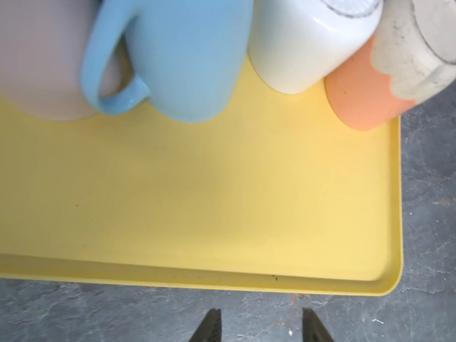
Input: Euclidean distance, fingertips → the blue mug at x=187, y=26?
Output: Roughly 5 inches
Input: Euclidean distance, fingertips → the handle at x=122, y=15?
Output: Roughly 6 inches
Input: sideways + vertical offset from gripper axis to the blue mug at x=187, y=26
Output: Left: 1 inch / up: 4 inches
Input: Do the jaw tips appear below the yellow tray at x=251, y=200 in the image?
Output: Yes
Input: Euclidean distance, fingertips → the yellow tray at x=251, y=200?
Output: Roughly 4 inches
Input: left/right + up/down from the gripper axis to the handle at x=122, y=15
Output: Left: 3 inches and up: 4 inches
